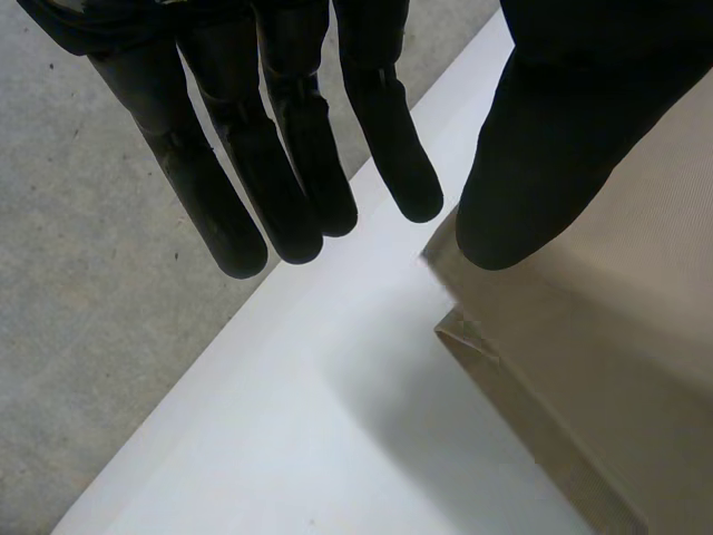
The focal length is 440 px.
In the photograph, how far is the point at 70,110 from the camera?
460 millimetres

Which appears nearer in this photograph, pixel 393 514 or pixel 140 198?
pixel 393 514

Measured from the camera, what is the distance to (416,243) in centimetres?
31.1

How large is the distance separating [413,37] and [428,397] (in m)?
0.559

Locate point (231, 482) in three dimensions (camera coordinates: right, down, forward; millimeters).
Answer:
(-78, 130, 268)

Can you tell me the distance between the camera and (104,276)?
49.1 centimetres

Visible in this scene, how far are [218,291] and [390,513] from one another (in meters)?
0.424

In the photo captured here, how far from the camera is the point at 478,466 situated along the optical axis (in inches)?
6.01

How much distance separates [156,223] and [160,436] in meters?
0.235

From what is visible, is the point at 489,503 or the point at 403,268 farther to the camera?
the point at 403,268

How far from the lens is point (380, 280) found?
1.025 ft

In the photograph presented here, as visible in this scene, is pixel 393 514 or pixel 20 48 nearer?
pixel 393 514

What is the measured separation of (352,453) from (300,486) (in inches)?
1.39

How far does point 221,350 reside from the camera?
1.597 ft

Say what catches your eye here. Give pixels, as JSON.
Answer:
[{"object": "cloth", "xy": [624, 336]}]

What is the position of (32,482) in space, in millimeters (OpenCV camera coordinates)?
(-365, 237, 488)

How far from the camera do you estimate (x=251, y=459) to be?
0.270 metres

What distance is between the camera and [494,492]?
14.2 cm
